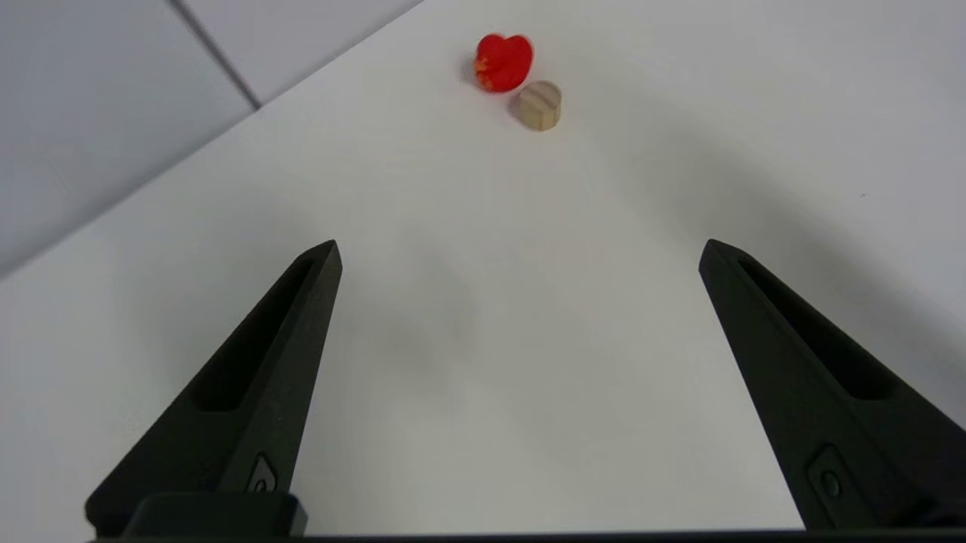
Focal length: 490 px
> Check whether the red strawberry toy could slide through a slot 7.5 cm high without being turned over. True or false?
true
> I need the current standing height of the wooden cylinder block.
It's 2.2 cm tall.
